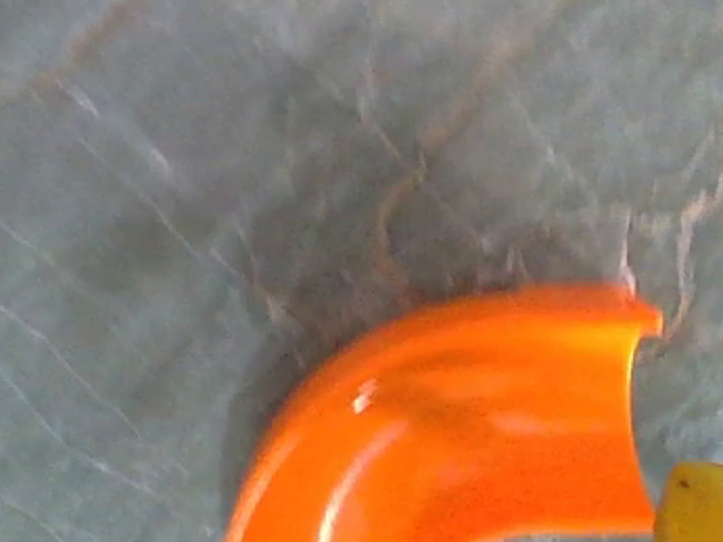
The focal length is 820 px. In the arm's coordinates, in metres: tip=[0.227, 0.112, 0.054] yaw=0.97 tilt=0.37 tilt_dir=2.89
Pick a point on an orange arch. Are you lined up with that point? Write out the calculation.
Orange arch: at (441, 473)
Spot straight below the gripper: (306, 419)
Gap right in the image ≈ 0.020 m
Gap up in the image ≈ -0.010 m
Image right, in the arm's axes = (cos(yaw), sin(yaw)) = (cos(0.97), sin(0.97)) = (0.565, 0.825)
Image up, in the arm's axes = (-sin(yaw), cos(yaw)) = (-0.825, 0.565)
Move = gap right × image right + gap up × image up = 0.020 × (0.565, 0.825) + (-0.010) × (-0.825, 0.565) = (0.020, 0.011) m
Goal = tip + move = (0.227, 0.112) + (0.020, 0.011) = (0.247, 0.123) m
Distance to move = √(0.020² + 0.011²) = 0.023 m
Lined up (within 0.02 m)? 0.023 ≥ 0.02, so no
